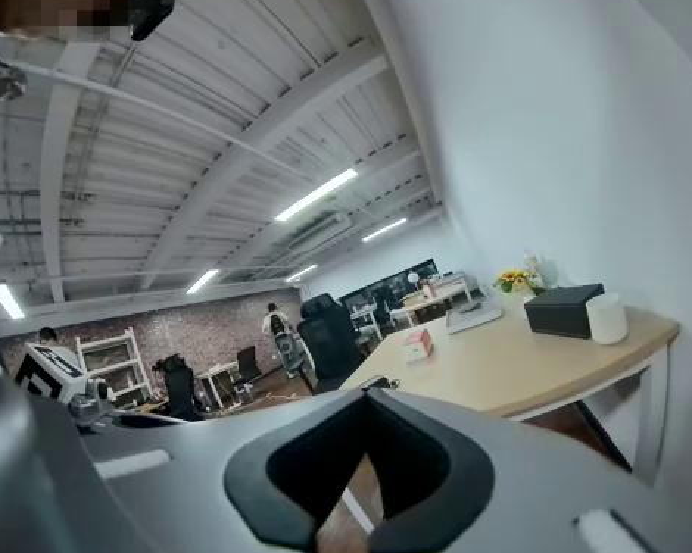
Prompt: Please tell me whether the spot at pixel (355, 216) or the spot at pixel (482, 362) is farther from the camera.
Response: spot at pixel (355, 216)

Prompt: Please tell me whether the spot at pixel (433, 227) or the spot at pixel (552, 268) is farther from the camera.
Response: spot at pixel (433, 227)

Prompt: Please tell me whether the spot at pixel (228, 203) or the spot at pixel (211, 263) is farther from the camera.
Response: spot at pixel (211, 263)

Prompt: Between the spot at pixel (355, 216) and the spot at pixel (552, 268), how far is it? (Unit: metres)
Response: 4.23

Prompt: Camera distance of the spot at pixel (258, 319)? (Unit: metres)
Response: 5.72

